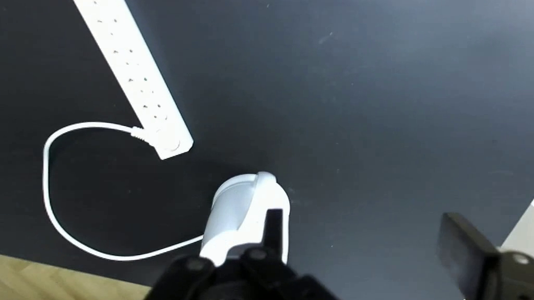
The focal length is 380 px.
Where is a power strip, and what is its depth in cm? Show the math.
Location: (123, 62)
Edges: (118, 81), (154, 61)
Apparent size = sqrt((154 - 118)**2 + (81 - 61)**2) = 41 px
True size ~ 6.3 cm
Distance = focal length * true size / apparent size = 380 * 6.3 / 41 = 58.4 cm
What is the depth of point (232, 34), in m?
0.551
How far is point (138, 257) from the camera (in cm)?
72.5
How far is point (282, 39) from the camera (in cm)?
55.6
